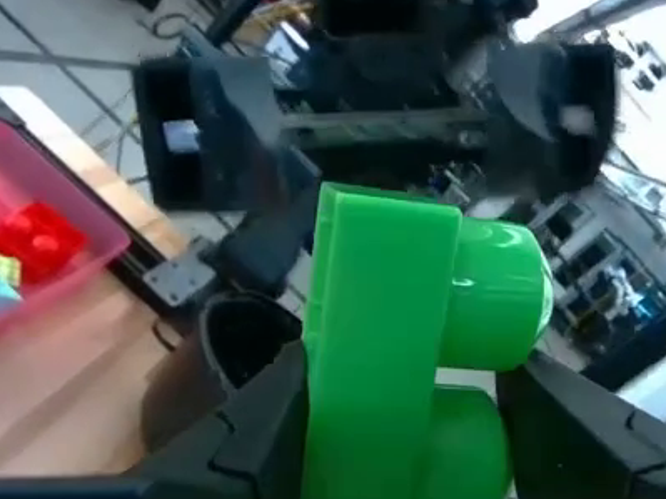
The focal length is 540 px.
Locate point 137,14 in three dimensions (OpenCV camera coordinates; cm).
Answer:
(-147.2, -177.8, 420.7)

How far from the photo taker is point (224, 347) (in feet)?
1.774

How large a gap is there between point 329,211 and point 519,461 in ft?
0.176

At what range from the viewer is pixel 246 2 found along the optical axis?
3.542 feet

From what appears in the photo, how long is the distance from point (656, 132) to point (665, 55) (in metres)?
0.527

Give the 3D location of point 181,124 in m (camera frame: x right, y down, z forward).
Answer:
(-0.059, -0.049, 0.216)

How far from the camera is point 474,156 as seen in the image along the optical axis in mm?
219

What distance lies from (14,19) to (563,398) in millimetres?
3353

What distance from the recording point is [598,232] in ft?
13.245

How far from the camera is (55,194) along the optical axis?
23.38 inches

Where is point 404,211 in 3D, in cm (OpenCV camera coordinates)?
(1.0, -0.5, 7.6)

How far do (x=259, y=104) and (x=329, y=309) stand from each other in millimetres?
120

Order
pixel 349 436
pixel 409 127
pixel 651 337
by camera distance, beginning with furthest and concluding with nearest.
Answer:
pixel 651 337
pixel 409 127
pixel 349 436

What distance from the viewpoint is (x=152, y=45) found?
3.938 meters

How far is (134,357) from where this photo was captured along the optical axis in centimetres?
56.1

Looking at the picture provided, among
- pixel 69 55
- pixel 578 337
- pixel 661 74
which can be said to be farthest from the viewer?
pixel 578 337

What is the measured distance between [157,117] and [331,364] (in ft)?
0.526

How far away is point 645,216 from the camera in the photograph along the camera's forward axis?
3.865m

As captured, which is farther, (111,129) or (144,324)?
(111,129)

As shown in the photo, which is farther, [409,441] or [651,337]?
[651,337]

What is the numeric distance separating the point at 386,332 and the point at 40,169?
610mm

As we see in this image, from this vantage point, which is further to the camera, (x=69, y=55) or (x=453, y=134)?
(x=69, y=55)

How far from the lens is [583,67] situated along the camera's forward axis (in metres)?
0.209
